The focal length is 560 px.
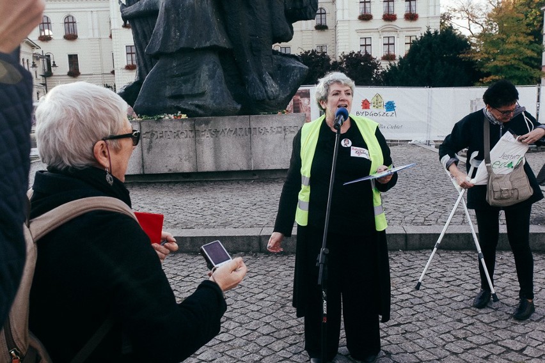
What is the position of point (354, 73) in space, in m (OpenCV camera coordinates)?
(6.20, -8.24, 42.75)

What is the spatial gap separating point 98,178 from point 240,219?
5.44 metres

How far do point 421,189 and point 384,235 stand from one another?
588 centimetres

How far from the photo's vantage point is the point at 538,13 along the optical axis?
45875 millimetres

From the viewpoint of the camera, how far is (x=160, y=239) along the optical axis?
2248mm

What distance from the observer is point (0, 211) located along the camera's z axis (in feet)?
2.81

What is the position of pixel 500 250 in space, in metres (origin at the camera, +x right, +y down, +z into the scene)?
(2.45, 0.75, 6.05)

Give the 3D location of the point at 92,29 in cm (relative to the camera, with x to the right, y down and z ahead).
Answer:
(-1796, -1522, 5612)

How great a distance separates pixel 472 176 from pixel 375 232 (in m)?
1.39

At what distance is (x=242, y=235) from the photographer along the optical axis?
6.19 meters

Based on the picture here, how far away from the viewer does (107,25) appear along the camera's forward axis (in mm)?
56062

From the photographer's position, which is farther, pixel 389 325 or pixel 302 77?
pixel 302 77

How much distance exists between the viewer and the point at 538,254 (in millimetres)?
5883

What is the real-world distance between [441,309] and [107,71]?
57.1 m

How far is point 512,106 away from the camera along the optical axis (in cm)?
425

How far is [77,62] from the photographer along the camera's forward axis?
56562 mm

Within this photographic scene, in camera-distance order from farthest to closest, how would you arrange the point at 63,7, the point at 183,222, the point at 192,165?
the point at 63,7 > the point at 192,165 > the point at 183,222

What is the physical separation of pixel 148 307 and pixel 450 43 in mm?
39875

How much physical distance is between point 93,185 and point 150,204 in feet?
22.6

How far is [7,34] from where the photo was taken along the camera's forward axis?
84 cm

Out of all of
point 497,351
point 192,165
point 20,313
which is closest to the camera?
point 20,313

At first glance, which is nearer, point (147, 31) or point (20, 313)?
point (20, 313)
